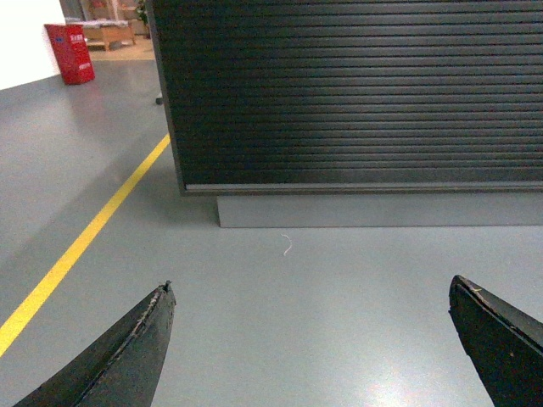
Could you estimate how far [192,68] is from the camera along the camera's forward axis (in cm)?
84.2

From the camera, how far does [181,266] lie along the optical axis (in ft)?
3.16

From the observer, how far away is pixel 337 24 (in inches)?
31.13

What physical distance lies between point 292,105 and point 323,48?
15.3 centimetres

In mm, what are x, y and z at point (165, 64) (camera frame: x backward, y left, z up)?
(-840, 281, 361)

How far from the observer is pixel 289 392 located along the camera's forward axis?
65.7 cm

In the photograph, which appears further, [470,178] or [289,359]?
[470,178]

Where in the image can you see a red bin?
(69, 53)

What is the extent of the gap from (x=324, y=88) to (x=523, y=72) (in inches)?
19.35

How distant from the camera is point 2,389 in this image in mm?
668

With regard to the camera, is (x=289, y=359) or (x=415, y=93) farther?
(x=415, y=93)

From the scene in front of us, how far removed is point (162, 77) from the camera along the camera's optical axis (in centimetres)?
85.2

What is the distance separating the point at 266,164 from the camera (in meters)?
0.96

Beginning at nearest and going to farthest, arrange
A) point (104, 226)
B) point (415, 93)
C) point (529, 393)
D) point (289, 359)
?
point (529, 393) < point (289, 359) < point (415, 93) < point (104, 226)

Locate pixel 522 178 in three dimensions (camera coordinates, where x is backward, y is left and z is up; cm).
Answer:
(-97.1, -69.9, 9.1)

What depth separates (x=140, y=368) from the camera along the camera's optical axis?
0.264 feet

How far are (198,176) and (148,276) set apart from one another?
12.28 inches

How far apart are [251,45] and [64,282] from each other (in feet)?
2.61
